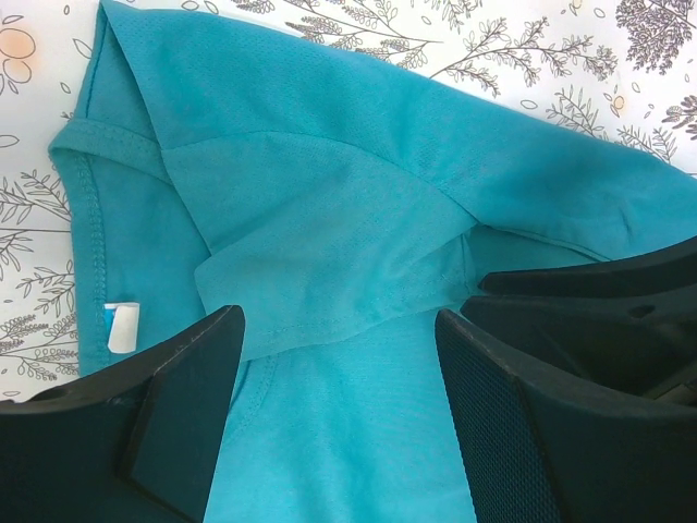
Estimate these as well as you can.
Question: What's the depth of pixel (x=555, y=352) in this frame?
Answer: 7.5 inches.

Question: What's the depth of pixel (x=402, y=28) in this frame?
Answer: 8.1 inches.

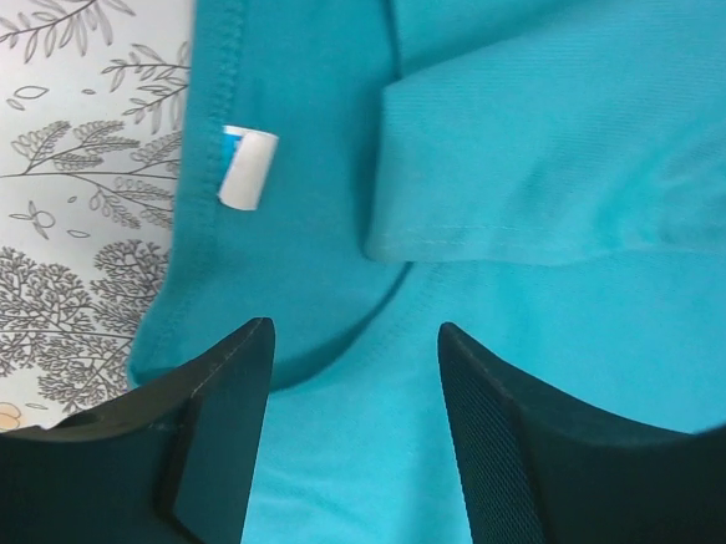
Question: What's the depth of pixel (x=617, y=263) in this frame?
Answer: 7.1 inches.

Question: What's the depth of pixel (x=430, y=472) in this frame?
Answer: 8.6 inches.

